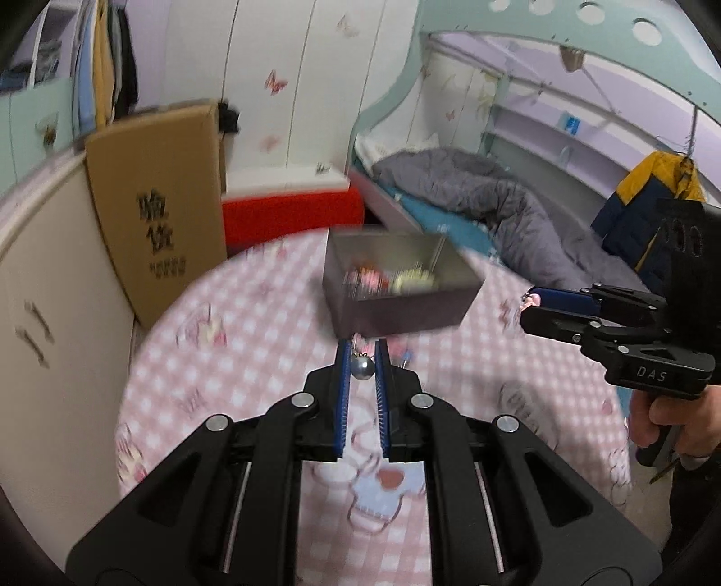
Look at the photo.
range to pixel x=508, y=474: 49 mm
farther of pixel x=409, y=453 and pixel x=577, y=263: Pixel x=577, y=263
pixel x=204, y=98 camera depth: 1011 mm
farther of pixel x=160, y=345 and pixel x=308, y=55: Pixel x=308, y=55
